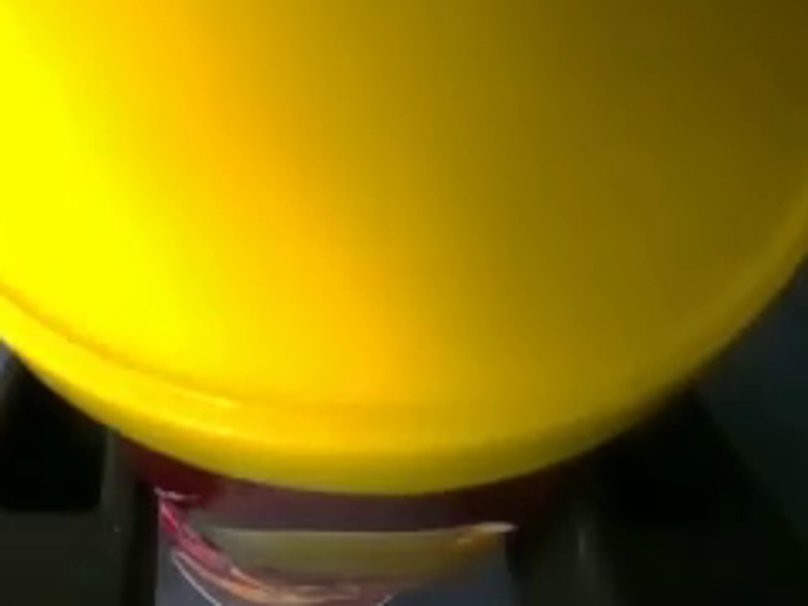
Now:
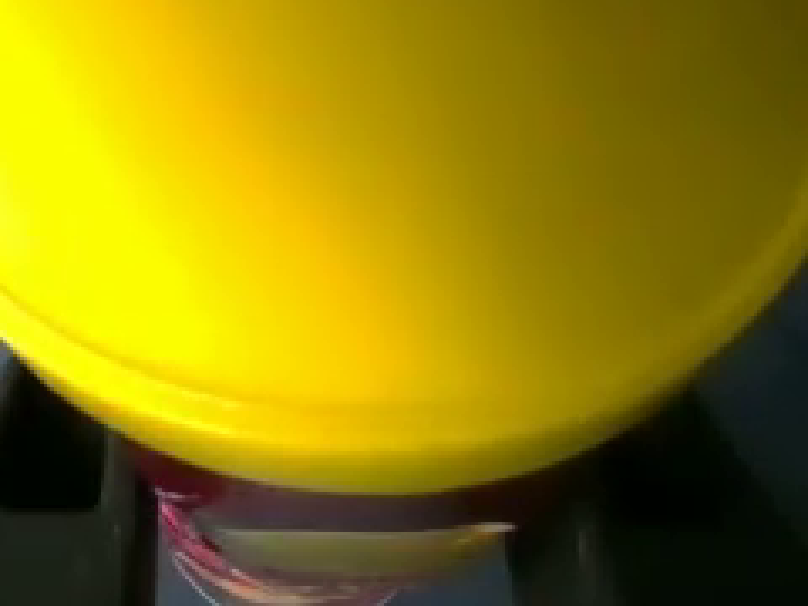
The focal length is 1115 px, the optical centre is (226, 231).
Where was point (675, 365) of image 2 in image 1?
on the gripper
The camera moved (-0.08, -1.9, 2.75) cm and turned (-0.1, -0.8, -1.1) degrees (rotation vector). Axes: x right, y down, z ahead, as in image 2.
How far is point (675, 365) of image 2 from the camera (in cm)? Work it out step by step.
Same point in image 1: it moves with the camera, so can't triangulate
Depth by eye ~ 6.2 cm
